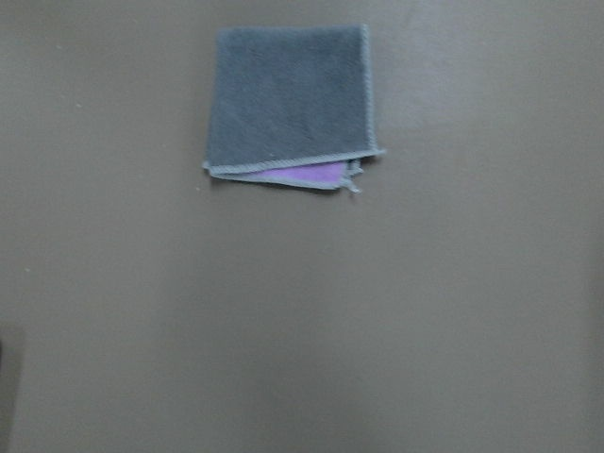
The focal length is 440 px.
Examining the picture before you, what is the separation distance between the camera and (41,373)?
1.145 ft

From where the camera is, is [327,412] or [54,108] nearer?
[327,412]

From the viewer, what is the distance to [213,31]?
36.6cm

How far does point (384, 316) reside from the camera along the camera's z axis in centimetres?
32.9

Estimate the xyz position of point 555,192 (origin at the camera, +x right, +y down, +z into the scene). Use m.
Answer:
(0.189, -0.024, 0.327)

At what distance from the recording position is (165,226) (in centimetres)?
35.2

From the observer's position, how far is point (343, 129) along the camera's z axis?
34.3cm

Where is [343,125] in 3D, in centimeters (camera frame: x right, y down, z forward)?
(3.2, -7.9, 34.4)

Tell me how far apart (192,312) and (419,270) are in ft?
0.585

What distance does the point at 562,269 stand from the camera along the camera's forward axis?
321mm

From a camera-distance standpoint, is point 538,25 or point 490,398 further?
point 538,25

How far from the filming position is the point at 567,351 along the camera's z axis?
1.035 ft

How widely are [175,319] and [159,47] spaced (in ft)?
0.742

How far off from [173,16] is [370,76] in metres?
0.175

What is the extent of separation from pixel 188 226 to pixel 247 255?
5.4 cm

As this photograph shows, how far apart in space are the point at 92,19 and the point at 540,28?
0.371m

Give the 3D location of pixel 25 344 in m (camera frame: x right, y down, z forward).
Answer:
(-0.225, 0.097, 0.352)

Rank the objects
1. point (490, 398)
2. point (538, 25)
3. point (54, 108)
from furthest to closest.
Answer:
point (54, 108) > point (538, 25) > point (490, 398)

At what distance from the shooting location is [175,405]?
1.107 feet

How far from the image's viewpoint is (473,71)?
0.342m

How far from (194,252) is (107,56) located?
186mm

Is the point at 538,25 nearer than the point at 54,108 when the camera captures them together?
Yes

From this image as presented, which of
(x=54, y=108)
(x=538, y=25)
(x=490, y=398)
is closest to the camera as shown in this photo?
(x=490, y=398)
